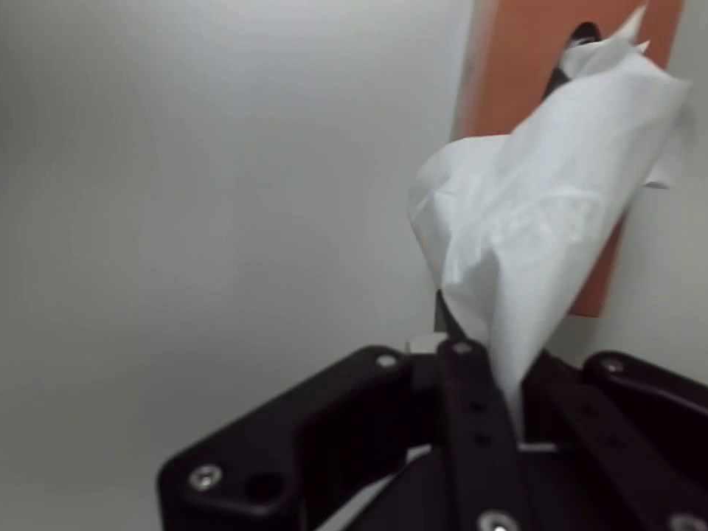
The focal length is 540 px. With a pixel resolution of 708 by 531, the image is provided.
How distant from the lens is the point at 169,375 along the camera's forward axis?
55.7 centimetres

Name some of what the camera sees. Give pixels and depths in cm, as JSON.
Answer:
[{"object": "tissue", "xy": [546, 200], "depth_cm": 12.5}, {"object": "box", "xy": [513, 74], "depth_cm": 35.0}]

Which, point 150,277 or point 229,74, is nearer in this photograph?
point 229,74

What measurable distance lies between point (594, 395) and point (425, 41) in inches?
16.76

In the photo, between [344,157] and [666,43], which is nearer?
[666,43]

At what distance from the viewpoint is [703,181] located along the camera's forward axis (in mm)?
498

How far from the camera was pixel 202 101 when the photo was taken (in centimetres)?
48.3

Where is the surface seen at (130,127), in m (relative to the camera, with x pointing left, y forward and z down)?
(0.200, 0.490, -0.124)

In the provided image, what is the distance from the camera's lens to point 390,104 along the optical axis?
48.1cm

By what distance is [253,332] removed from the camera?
54.3 cm

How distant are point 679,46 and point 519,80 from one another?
221mm

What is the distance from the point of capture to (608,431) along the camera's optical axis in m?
0.091

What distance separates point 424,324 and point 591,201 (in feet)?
1.386

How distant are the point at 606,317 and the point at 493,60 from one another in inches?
12.13

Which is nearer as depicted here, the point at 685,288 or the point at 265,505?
the point at 265,505

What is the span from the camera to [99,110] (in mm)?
486

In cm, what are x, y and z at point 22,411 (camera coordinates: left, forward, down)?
(34.4, 57.0, 15.2)

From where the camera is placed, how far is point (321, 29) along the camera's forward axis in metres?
0.465
